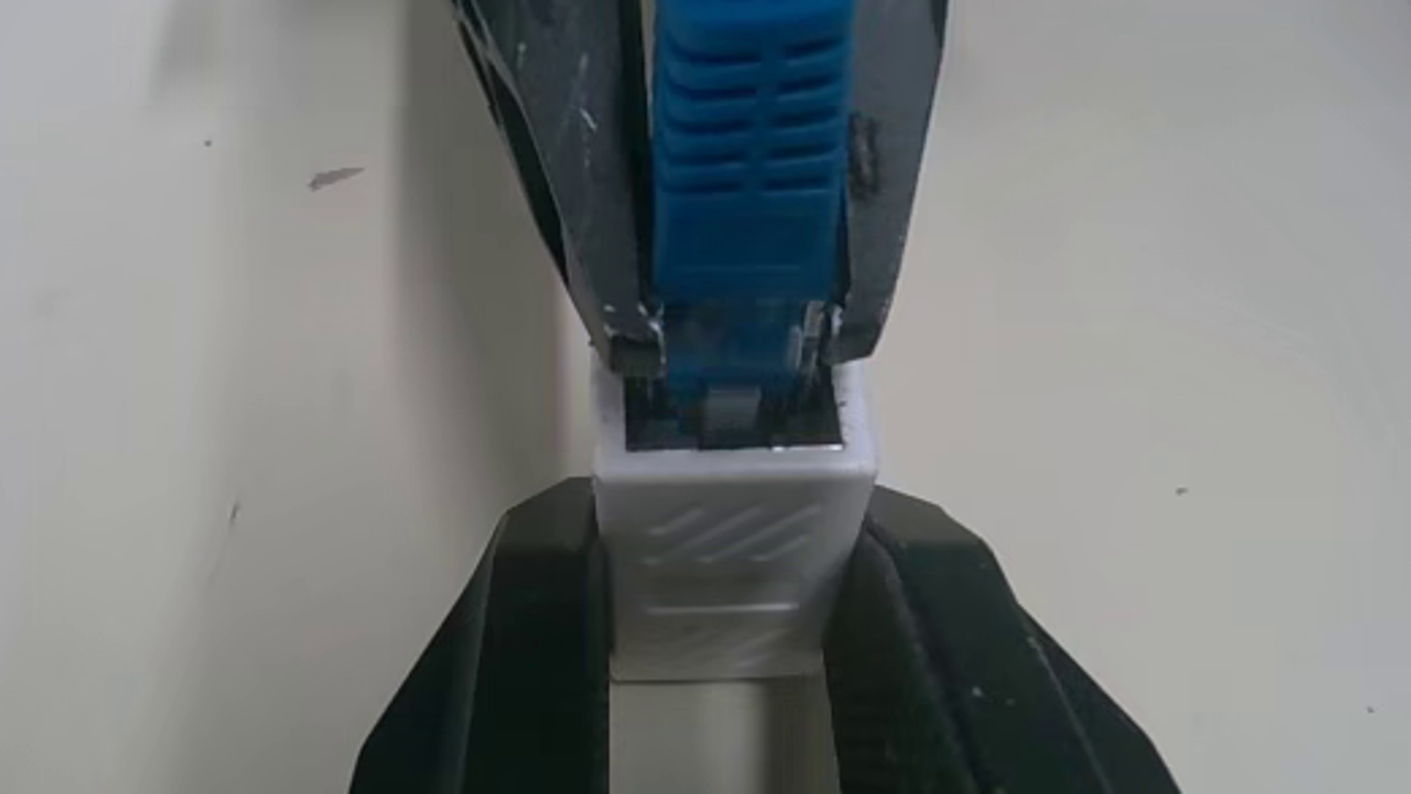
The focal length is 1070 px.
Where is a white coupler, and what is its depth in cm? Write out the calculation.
Pixel: (737, 497)
Edges: (600, 526), (860, 523)
Size in the image = sqrt((860 - 600)**2 + (526 - 523)**2) = 260 px
Physical size ~ 2.0 cm
Distance = focal length * physical size / size in the image = 1070 * 2.0 / 260 = 8.2 cm
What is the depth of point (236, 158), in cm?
13.3
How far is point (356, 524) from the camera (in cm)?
10.8
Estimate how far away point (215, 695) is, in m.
0.10
